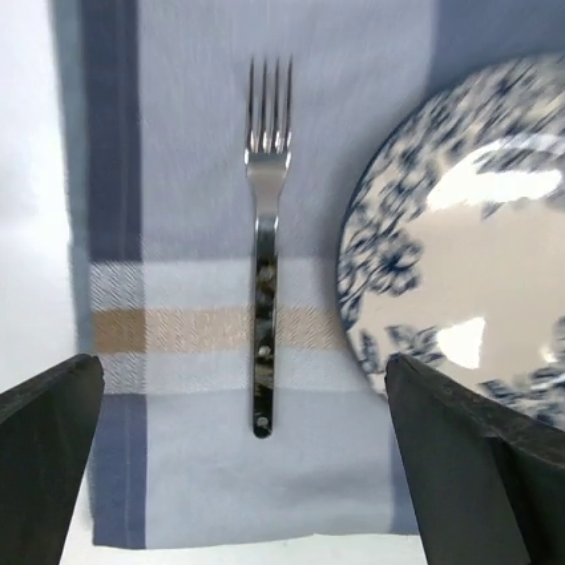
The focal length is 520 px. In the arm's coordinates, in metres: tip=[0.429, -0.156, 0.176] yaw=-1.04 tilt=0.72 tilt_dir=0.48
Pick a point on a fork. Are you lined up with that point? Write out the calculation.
Fork: pixel (263, 313)
Where the gripper would land if lowered straight down: (244, 288)
Error right in the image ~ 0.011 m
Error up in the image ~ -0.015 m
Image right, in the arm's axes = (cos(yaw), sin(yaw)) = (cos(-1.04), sin(-1.04)) = (0.506, -0.862)
Image up, in the arm's axes = (-sin(yaw), cos(yaw)) = (0.862, 0.506)
Move = error right * image right + error up * image up = 0.011 * (0.506, -0.862) + (-0.015) * (0.862, 0.506) = (-0.007, -0.017) m
New position = tip + move = (0.429, -0.156) + (-0.007, -0.017) = (0.422, -0.173) m
Distance to move = sqrt((-0.007)**2 + (-0.017)**2) = 0.018 m
Lined up (within 0.02 m)? 0.018 < 0.02, so yes
